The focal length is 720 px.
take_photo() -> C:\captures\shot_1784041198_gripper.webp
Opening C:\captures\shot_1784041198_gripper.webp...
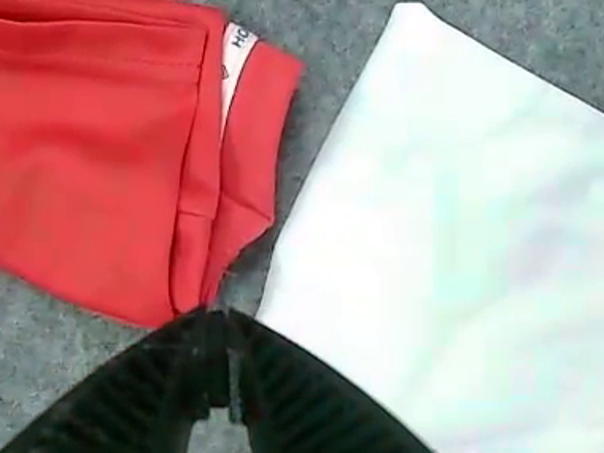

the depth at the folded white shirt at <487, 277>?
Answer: 27.1 cm.
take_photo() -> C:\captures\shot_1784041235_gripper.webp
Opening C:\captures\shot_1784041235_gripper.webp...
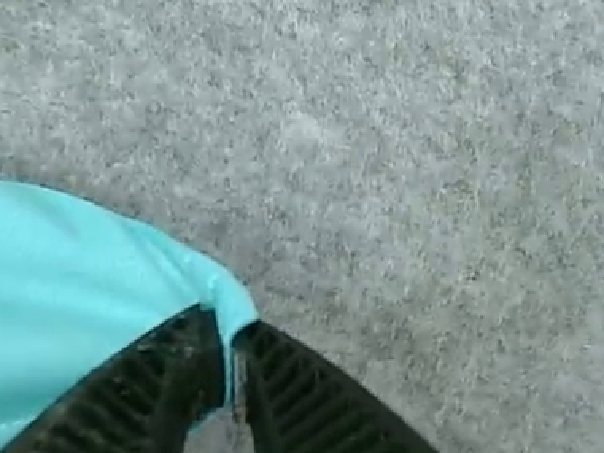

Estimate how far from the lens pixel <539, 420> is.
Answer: 19.3 cm.
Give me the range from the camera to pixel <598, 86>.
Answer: 21.7 cm.
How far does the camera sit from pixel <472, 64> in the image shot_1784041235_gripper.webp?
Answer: 20.3 cm.
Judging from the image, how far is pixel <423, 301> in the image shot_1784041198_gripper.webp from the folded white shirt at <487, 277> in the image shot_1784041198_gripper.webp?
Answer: 2.6 cm.
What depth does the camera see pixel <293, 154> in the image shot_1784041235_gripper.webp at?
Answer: 18.2 cm.
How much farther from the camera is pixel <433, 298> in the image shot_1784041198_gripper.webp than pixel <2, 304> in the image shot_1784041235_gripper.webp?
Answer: 12.8 cm.
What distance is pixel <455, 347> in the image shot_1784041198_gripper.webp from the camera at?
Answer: 26.9 cm.
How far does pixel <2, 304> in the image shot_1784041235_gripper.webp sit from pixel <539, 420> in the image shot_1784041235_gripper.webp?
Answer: 13.7 cm.
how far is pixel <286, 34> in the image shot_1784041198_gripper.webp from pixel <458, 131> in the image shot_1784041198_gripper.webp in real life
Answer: 7.0 cm.
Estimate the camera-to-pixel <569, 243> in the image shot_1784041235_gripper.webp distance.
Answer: 20.5 cm.
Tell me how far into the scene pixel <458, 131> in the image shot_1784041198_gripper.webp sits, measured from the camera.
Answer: 26.3 cm.
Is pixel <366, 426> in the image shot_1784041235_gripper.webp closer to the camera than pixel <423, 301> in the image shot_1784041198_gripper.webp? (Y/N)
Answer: Y.
